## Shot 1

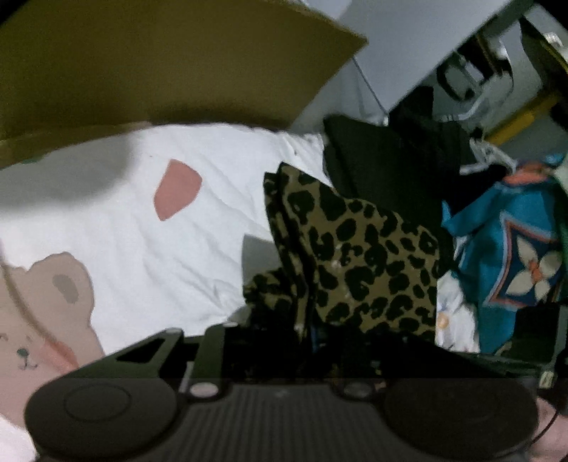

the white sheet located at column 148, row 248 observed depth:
0.23 meters
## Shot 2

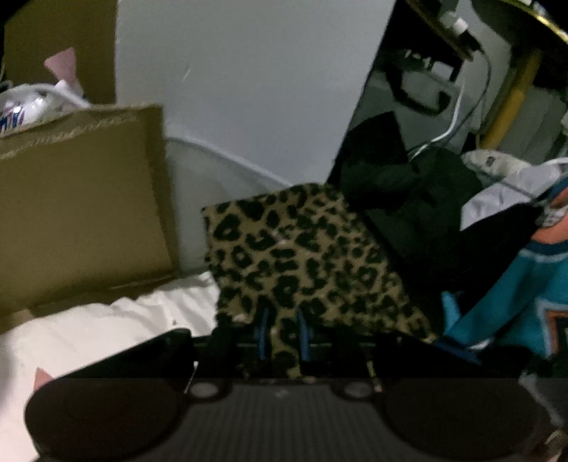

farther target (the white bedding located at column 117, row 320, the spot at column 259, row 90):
the white bedding located at column 117, row 320
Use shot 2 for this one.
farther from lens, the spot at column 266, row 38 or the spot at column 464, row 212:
the spot at column 464, row 212
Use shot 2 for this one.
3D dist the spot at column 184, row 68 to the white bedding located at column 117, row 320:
0.22 meters
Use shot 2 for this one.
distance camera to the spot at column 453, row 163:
0.34 meters
